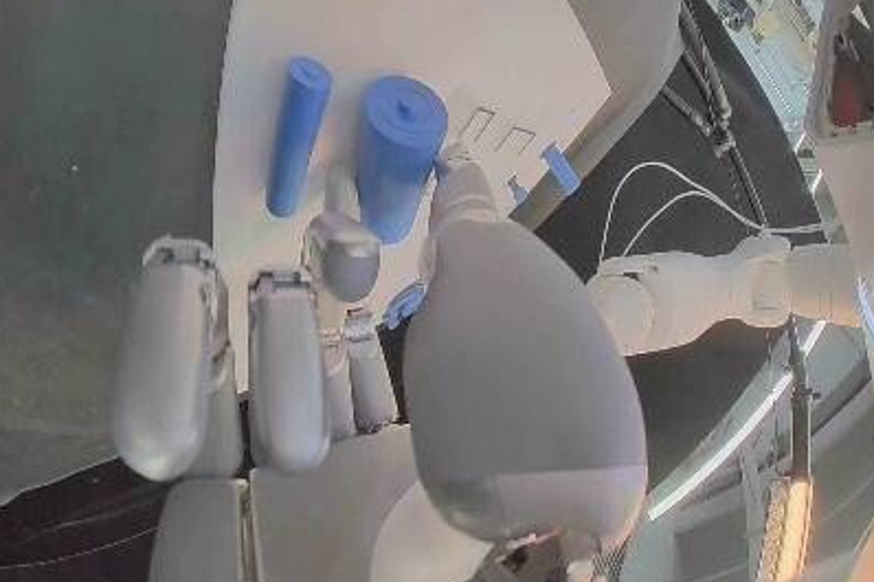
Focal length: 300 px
the thinner blue peg actual length (m) = 0.050
